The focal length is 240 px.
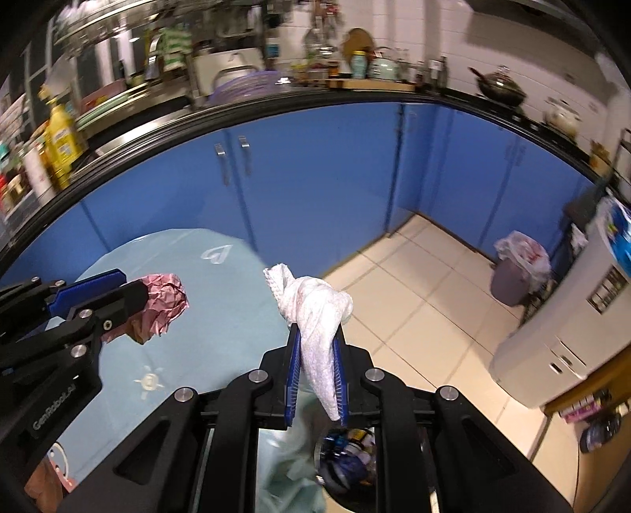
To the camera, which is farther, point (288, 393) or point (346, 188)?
point (346, 188)

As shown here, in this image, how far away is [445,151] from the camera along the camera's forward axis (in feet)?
3.46

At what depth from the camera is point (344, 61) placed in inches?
39.62

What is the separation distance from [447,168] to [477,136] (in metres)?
0.28

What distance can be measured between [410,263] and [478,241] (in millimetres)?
468

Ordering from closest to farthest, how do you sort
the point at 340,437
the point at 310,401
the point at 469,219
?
1. the point at 310,401
2. the point at 340,437
3. the point at 469,219

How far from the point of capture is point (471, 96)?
1.04 m

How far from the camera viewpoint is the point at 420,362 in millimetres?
822

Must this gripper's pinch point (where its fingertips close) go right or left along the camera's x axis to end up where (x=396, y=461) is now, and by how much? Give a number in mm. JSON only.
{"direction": "right", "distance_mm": 19}

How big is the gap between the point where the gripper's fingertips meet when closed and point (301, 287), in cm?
2.7

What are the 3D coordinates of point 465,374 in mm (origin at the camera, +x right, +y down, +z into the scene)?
(599, 421, 759)

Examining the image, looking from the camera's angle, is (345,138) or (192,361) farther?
(345,138)

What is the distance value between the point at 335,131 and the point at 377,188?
40.0cm

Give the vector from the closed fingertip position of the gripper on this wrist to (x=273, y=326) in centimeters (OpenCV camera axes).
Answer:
(-5.1, 3.5, 15.7)

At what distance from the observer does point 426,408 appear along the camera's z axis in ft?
0.21

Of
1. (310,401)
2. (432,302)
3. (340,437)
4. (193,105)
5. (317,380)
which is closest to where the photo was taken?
(317,380)

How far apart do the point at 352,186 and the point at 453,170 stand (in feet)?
2.19

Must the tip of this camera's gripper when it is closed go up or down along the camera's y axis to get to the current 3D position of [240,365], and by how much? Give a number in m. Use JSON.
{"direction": "down", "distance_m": 0.073}

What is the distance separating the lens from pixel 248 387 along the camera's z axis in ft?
0.23

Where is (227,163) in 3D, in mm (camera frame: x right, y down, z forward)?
(-213, -254, 525)

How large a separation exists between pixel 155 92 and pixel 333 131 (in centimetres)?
73.9

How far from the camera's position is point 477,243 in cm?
117.6

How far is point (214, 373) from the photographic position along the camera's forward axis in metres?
0.24

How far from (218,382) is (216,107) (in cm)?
60.0

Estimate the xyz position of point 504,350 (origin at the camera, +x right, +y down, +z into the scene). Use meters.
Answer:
(0.762, 0.330, 0.712)

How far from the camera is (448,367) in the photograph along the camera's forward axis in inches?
31.18

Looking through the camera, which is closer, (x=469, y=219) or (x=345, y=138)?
(x=345, y=138)
